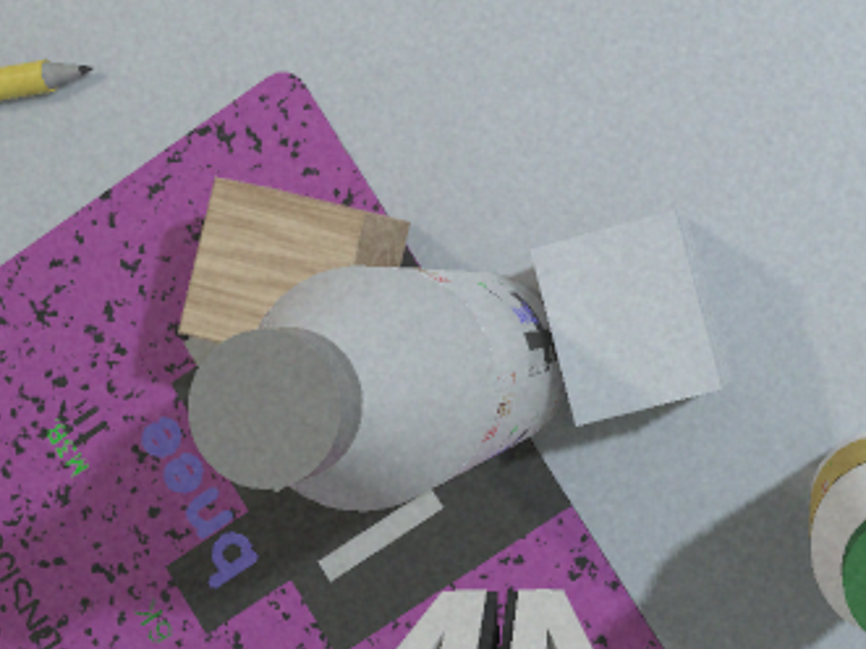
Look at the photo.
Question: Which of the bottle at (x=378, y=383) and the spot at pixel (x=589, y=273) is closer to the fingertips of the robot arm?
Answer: the bottle at (x=378, y=383)

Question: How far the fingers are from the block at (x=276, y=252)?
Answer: about 268 mm

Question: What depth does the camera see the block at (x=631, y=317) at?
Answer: about 379 mm

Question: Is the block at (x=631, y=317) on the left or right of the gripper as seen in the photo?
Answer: right

